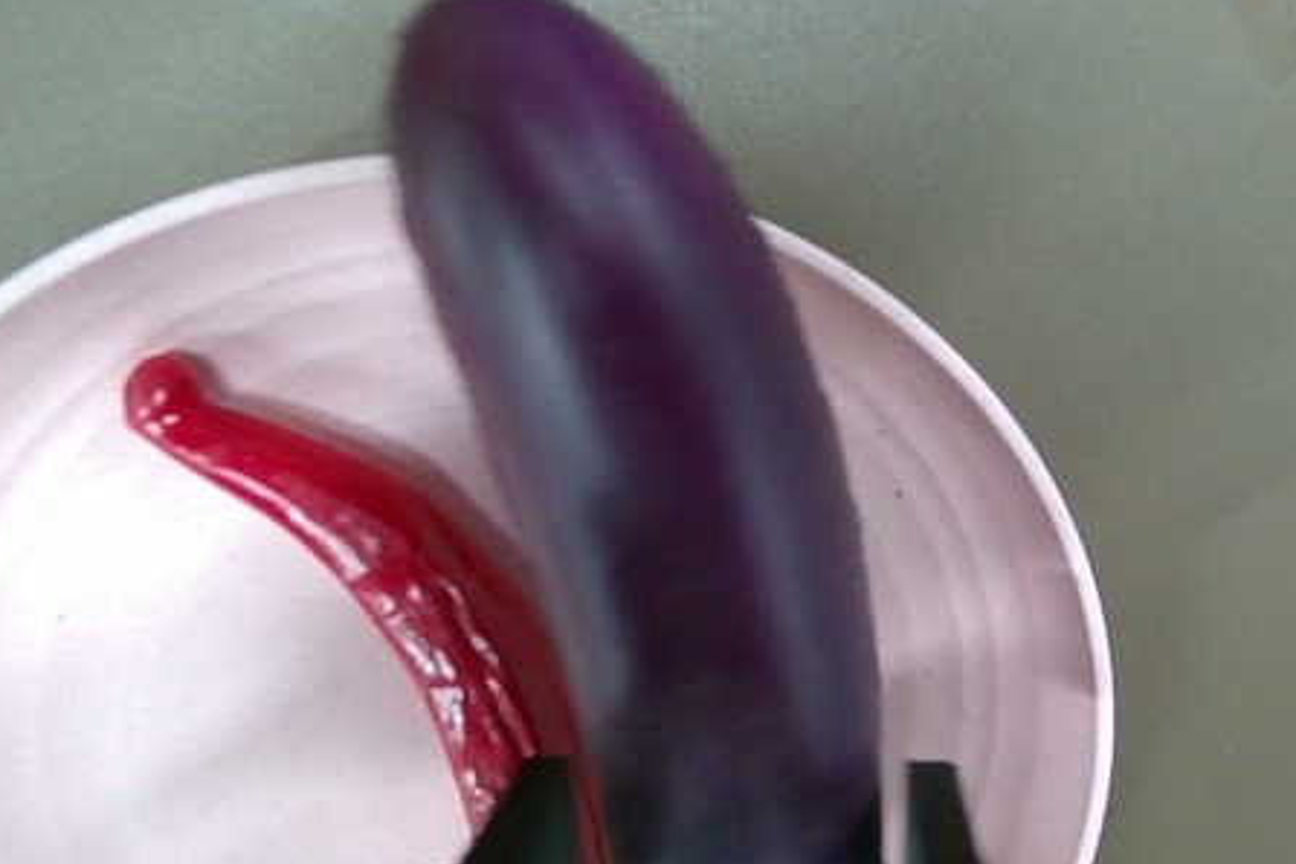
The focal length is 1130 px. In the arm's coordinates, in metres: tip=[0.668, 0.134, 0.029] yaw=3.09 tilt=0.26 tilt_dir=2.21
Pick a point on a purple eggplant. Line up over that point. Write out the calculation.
Purple eggplant: at (639, 526)
Going straight down, the gripper lands at: (738, 820)
Error right in the image ~ -0.012 m
Error up in the image ~ 0.050 m
Image right, in the arm's axes = (cos(yaw), sin(yaw)) = (cos(3.09), sin(3.09)) = (-0.999, 0.052)
Image up, in the arm's axes = (-sin(yaw), cos(yaw)) = (-0.052, -0.999)
Move = error right * image right + error up * image up = -0.012 * (-0.999, 0.052) + 0.050 * (-0.052, -0.999) = (0.009, -0.051) m
New position = tip + move = (0.668, 0.134) + (0.009, -0.051) = (0.677, 0.083) m
Length of the move = sqrt(0.009**2 + (-0.051)**2) = 0.052 m
Lined up before moving (within 0.02 m)? 0.052 >= 0.02, so no
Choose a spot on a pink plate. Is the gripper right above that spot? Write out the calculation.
Pink plate: at (105, 671)
Going straight down, the gripper lands at: (738, 820)
Error right in the image ~ -0.095 m
Error up in the image ~ 0.017 m
Image right, in the arm's axes = (cos(yaw), sin(yaw)) = (cos(3.09), sin(3.09)) = (-0.999, 0.052)
Image up, in the arm's axes = (-sin(yaw), cos(yaw)) = (-0.052, -0.999)
Move = error right * image right + error up * image up = -0.095 * (-0.999, 0.052) + 0.017 * (-0.052, -0.999) = (0.094, -0.022) m
New position = tip + move = (0.668, 0.134) + (0.094, -0.022) = (0.762, 0.112) m
Length of the move = sqrt(0.094**2 + (-0.022)**2) = 0.097 m
Lined up (within 0.02 m)? 0.097 >= 0.02, so no
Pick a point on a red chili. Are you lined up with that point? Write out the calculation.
Red chili: at (352, 546)
Going straight down, the gripper lands at: (738, 820)
Error right in the image ~ -0.054 m
Error up in the image ~ 0.037 m
Image right, in the arm's axes = (cos(yaw), sin(yaw)) = (cos(3.09), sin(3.09)) = (-0.999, 0.052)
Image up, in the arm's axes = (-sin(yaw), cos(yaw)) = (-0.052, -0.999)
Move = error right * image right + error up * image up = -0.054 * (-0.999, 0.052) + 0.037 * (-0.052, -0.999) = (0.052, -0.040) m
New position = tip + move = (0.668, 0.134) + (0.052, -0.040) = (0.720, 0.094) m
Length of the move = sqrt(0.052**2 + (-0.040)**2) = 0.066 m
Lined up (within 0.02 m)? 0.066 >= 0.02, so no
